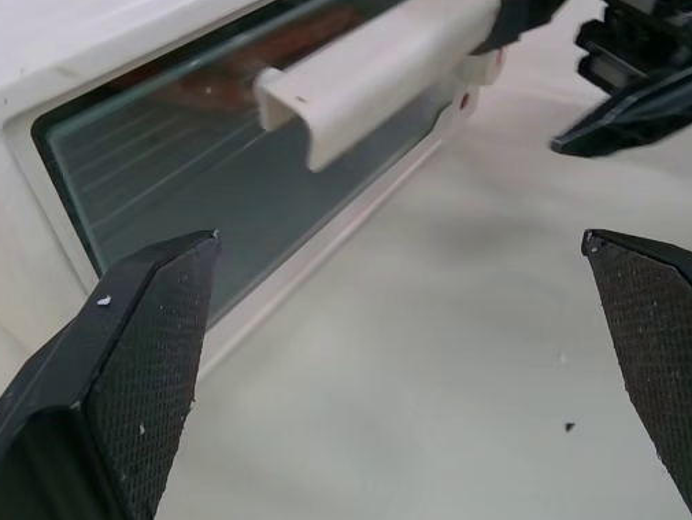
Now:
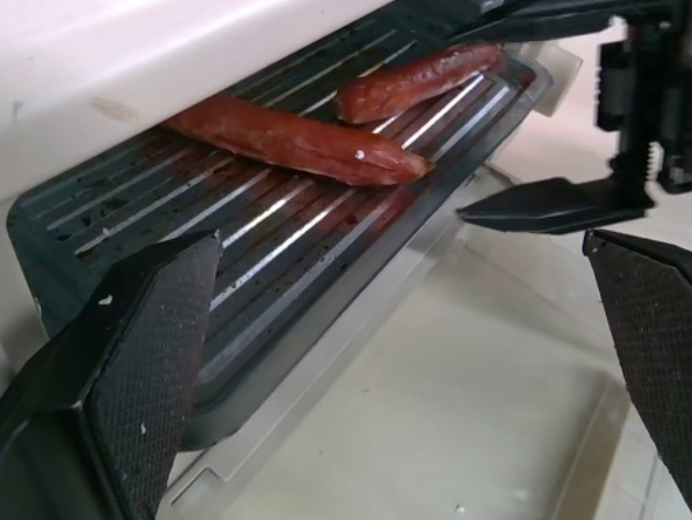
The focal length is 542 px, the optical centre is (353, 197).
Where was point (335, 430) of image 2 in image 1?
[296, 335]
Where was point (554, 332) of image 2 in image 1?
[490, 259]
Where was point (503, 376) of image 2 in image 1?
[440, 293]
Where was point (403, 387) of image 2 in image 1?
[354, 304]
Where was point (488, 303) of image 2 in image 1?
[434, 241]
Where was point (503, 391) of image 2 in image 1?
[439, 304]
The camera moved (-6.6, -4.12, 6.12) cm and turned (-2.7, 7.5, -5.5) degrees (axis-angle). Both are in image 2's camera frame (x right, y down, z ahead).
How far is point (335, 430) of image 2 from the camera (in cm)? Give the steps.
Same point in image 1: (296, 335)
Lens distortion: small
Corrected for the turn = (296, 335) rotated by (2.7, -7.5, 5.5) degrees = (212, 302)
Shift in y = 302 − 430 = -128 px
Pixels from centre = 302 − 197 = 105 px
Depth = (focal length × move down − pixels from centre × move ahead) / shift = (542 × (-4.12) − 105 × 6.12) / (-128) = (-2233.04 − 642.6) / (-128) = -2875.64 / (-128) = 22.5 cm
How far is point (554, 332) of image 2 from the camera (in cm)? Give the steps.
Same point in image 1: (490, 259)
Lens distortion: small
Corrected for the turn = (490, 259) rotated by (2.7, -7.5, 5.5) degrees = (411, 241)
Shift in x = 411 − 554 = -143 px
Pixels from centre = 411 − 353 = 58 px
Depth = (focal length × move right − pixels from centre × move ahead) / shift = (542 × (-6.6) − 58 × 6.12) / (-143) = (-3577.2 − 354.96) / (-143) = -3932.16 / (-143) = 27.5 cm
